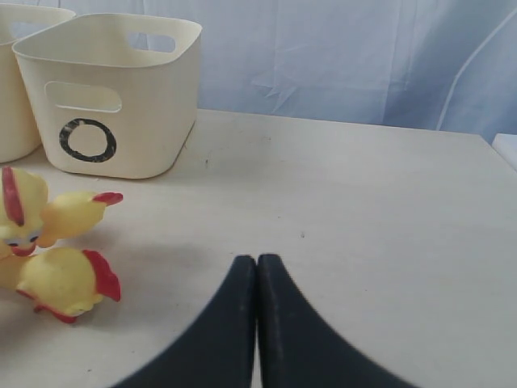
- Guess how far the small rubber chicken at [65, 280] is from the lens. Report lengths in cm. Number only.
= 29.5
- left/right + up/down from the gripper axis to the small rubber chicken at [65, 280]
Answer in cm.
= 13.8 left; 10.2 down
